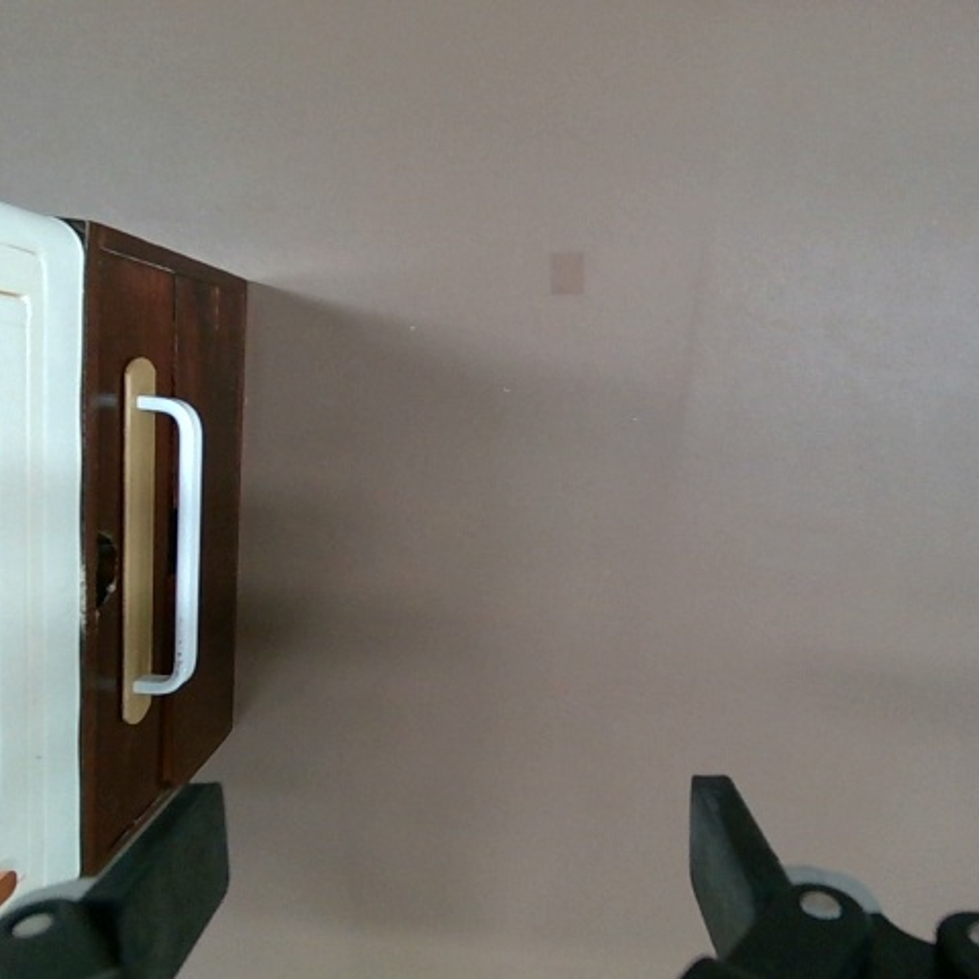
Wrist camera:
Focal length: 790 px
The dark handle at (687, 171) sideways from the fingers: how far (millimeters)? The camera can't see the dark handle from here.
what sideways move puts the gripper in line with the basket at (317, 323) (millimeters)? This photo doesn't show any basket.
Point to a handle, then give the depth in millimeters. (190, 547), 446 mm
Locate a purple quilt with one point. No purple quilt in view, so I can't say.
